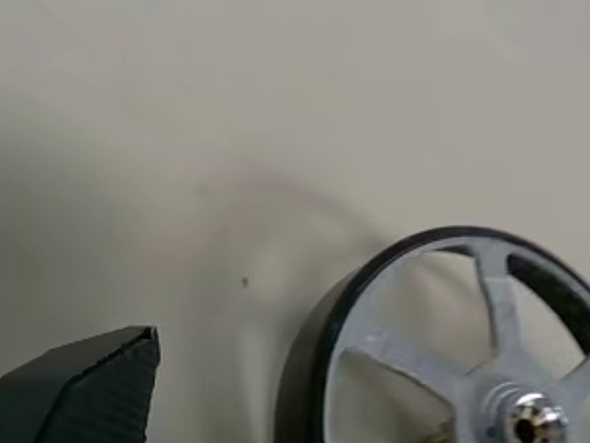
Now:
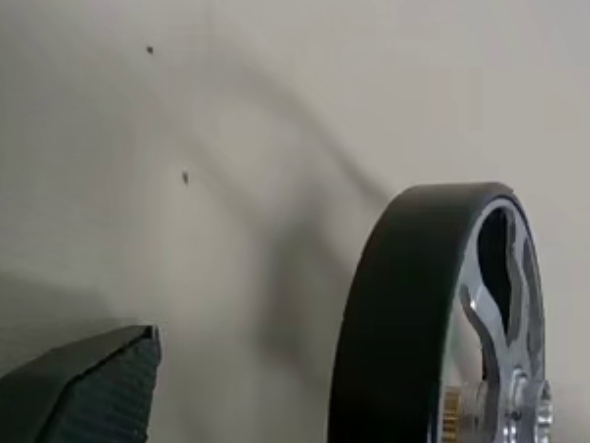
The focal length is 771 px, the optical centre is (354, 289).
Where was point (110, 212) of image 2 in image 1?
[184, 320]
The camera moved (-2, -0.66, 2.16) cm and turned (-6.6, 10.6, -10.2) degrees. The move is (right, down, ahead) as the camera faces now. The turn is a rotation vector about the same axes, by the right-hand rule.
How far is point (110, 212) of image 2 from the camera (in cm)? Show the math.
Match in image 1: (184, 320)
Lens distortion: small
Corrected for the turn = (184, 320) rotated by (6.6, -10.6, 10.2) degrees = (31, 184)
Shift in x = 31 − 110 = -79 px
Pixels from centre = 31 − 354 = -323 px
Depth = (focal length × move right − pixels from centre × move ahead) ÷ shift = (771 × (-2) − (-323) × 2.16) ÷ (-79) = (-1542 − (-697.68)) ÷ (-79) = -844.32 ÷ (-79) = 10.7 cm
